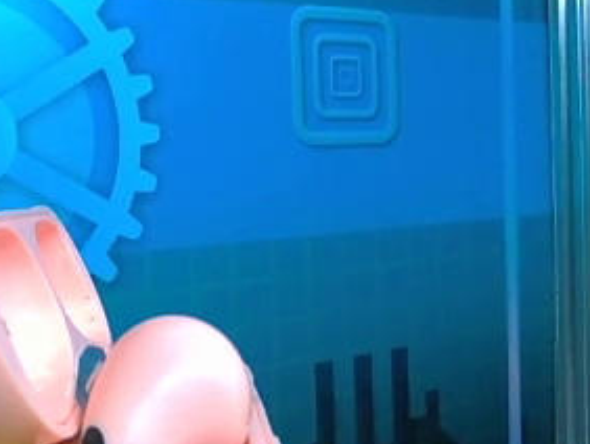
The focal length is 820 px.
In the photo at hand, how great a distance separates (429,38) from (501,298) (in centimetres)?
26.1

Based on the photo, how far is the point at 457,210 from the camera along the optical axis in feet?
2.604

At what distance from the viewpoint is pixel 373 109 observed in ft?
2.390

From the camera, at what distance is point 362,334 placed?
72.8 cm

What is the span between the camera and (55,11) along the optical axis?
0.547 m

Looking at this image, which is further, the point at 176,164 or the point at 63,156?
the point at 176,164

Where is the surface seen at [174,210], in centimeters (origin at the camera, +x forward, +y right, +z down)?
(61.0, -9.1, -0.9)

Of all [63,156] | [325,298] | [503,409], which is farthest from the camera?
[503,409]

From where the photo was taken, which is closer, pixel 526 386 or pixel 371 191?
pixel 371 191

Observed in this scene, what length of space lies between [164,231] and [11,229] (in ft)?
1.741

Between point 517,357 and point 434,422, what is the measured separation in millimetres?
122

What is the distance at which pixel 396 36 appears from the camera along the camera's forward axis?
0.742 metres

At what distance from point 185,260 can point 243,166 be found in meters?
0.090

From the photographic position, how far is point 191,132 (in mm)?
618

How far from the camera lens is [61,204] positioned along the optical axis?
55.4cm

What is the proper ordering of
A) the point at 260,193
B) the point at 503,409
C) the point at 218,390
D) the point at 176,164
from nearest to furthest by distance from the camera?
the point at 218,390, the point at 176,164, the point at 260,193, the point at 503,409

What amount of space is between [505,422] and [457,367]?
0.299 ft

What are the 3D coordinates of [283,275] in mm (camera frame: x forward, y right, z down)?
(674, -11, 43)

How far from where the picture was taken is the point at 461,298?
800mm

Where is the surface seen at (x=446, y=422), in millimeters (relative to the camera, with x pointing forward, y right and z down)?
(793, 137, 185)

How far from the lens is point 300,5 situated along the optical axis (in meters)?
0.677

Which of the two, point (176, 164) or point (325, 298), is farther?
point (325, 298)

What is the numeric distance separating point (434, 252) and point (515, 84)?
0.192 meters
